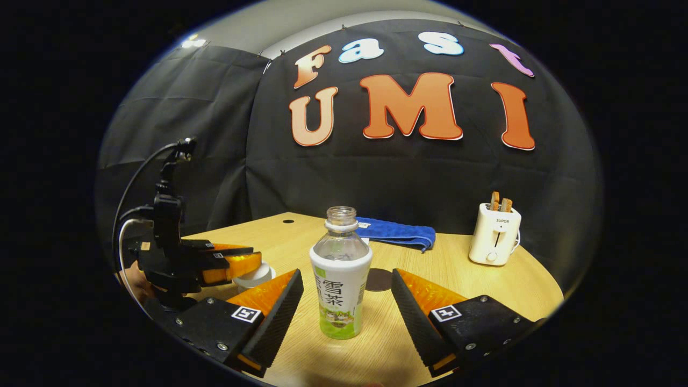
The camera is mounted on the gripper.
Looking through the camera, the folded blue towel at 400,232 is about 47.7 cm away.
Looking through the camera, the spot at 374,230 is about 52.3 cm away.
Looking through the camera, the teacup at 257,277 is about 20.9 cm away.
Looking through the camera, the spot at 484,198 is about 40.7 cm away.
Looking through the camera, the dark round coaster at 379,280 is about 29.6 cm away.
Looking through the camera, the spot at 260,196 is about 86.2 cm away.
